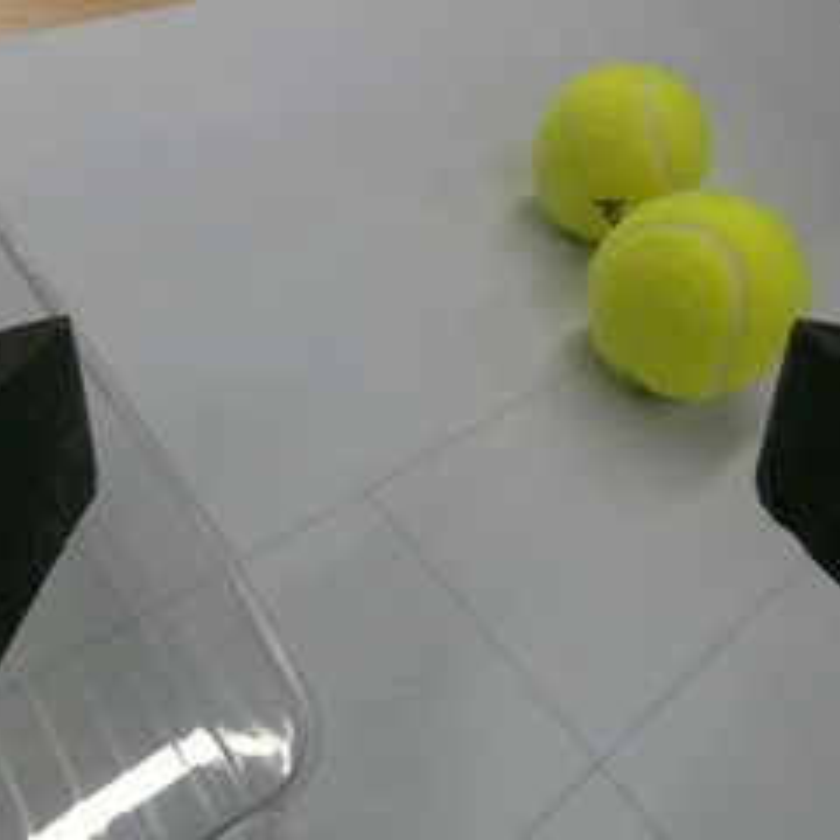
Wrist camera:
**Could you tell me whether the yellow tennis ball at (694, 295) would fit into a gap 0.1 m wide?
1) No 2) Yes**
2

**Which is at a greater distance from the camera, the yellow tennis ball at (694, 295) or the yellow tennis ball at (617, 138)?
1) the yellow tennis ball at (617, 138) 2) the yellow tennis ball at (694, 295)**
1

